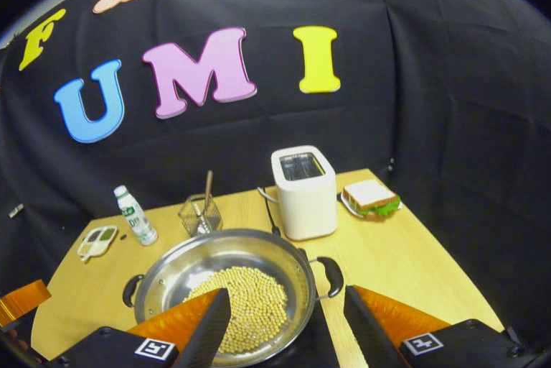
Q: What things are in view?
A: There is a metal pan of small round yellowish beans, a white toaster-like appliance, a sandwich, a bottle, a wire holder, a small divided dish, a wooden table, colorful letters on a dark cloth and two gripper fingers.
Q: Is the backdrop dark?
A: Yes, the backdrop is a dark cloth.
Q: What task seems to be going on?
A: Handling a pan of beans
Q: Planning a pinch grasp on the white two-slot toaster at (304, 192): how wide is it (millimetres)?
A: 120
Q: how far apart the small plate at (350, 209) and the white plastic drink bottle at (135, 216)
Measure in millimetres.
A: 572
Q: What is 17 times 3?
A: 17 times 3 is 51.
